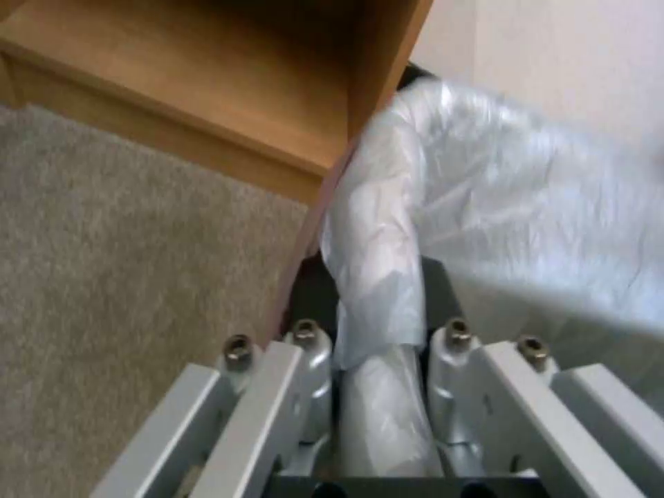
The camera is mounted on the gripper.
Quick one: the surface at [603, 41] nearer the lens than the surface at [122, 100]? no
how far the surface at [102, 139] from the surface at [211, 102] 14.3 centimetres
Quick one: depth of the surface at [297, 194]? 46.2 centimetres
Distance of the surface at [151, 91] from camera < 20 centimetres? no
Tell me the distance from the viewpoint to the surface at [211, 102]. 41.1 centimetres
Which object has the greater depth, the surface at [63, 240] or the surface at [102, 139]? the surface at [102, 139]
